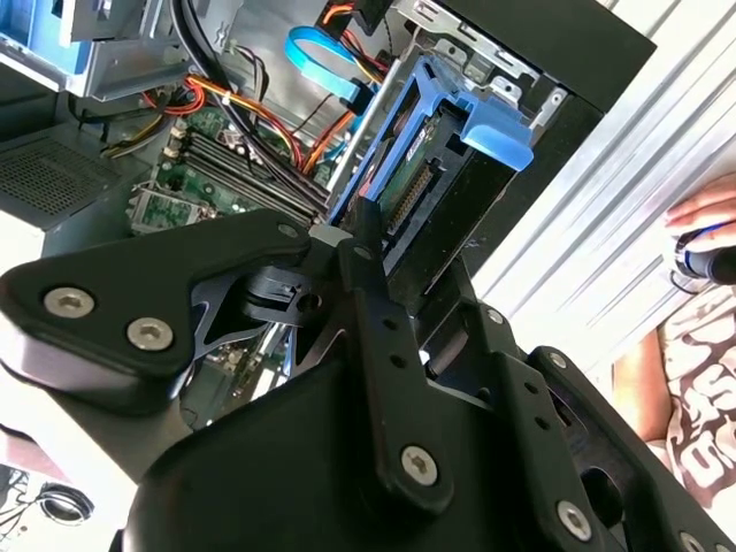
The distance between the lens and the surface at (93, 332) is 6.4cm.
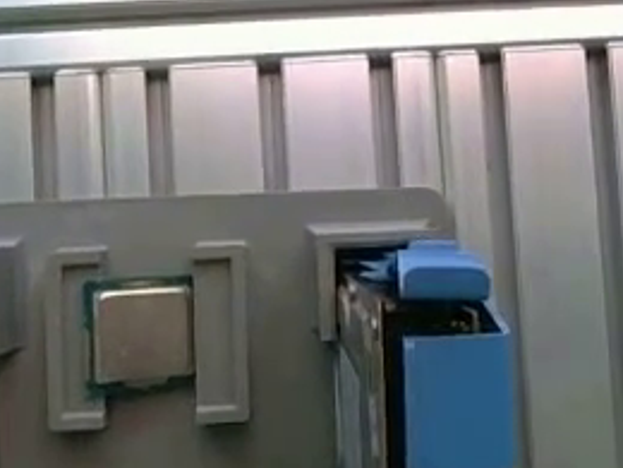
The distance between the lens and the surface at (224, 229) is 32.7cm.
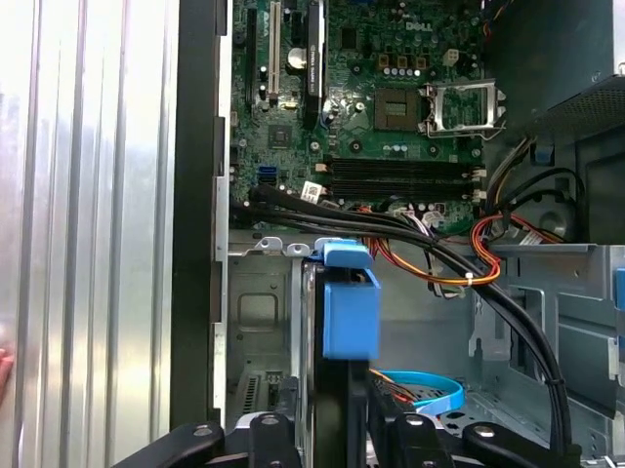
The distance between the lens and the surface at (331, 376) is 12.8cm.
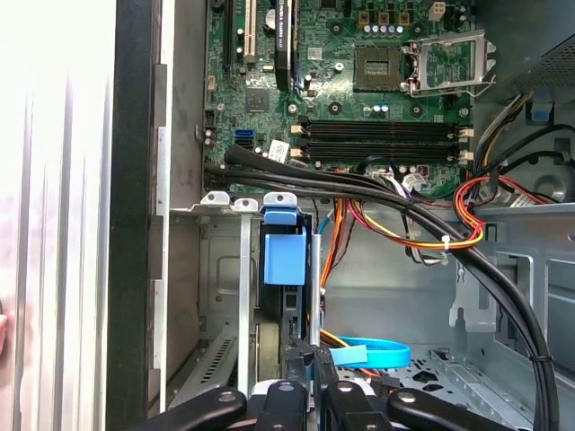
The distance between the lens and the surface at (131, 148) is 17.2cm.
